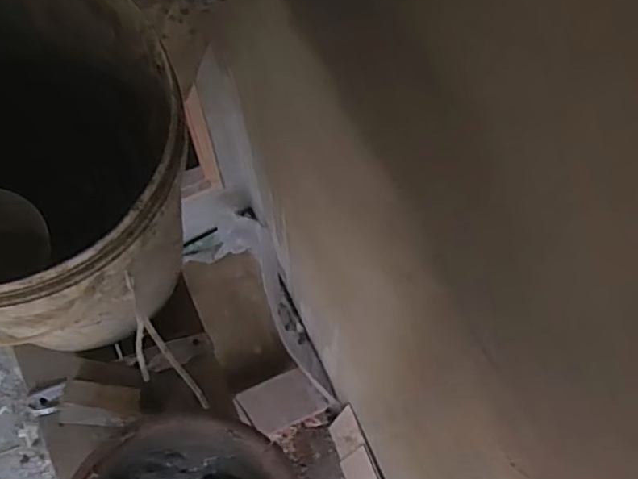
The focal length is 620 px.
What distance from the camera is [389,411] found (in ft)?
5.099

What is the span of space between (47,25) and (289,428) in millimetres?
2233

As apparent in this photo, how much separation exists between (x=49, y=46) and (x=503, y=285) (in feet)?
1.807

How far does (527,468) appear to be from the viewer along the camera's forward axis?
76.4 centimetres

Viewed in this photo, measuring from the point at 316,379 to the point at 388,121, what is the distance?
6.367ft

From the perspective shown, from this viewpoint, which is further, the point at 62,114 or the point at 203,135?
the point at 203,135

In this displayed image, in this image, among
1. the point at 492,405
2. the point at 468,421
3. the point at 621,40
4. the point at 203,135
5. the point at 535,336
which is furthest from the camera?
the point at 203,135

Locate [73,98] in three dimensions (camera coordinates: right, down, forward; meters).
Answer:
(-0.291, -0.164, 0.747)

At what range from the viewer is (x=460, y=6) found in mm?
624

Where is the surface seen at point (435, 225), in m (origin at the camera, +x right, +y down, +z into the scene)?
(0.143, -0.015, 0.774)

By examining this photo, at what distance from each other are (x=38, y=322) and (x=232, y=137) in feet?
6.425

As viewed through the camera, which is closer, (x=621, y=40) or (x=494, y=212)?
(x=621, y=40)

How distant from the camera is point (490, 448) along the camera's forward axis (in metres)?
0.894

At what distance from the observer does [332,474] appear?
8.629 ft

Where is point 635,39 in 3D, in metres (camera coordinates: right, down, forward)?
(0.209, -0.130, 0.436)

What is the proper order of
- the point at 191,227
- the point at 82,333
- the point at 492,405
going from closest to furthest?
the point at 82,333, the point at 492,405, the point at 191,227

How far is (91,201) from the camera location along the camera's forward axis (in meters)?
0.780

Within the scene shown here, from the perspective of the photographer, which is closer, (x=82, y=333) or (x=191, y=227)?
(x=82, y=333)

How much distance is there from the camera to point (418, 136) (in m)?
0.734

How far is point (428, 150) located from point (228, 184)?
197.1 cm

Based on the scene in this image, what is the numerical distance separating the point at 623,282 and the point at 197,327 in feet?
1.789

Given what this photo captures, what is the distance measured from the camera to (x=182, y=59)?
3.602 ft

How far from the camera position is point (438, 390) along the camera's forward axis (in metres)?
1.036
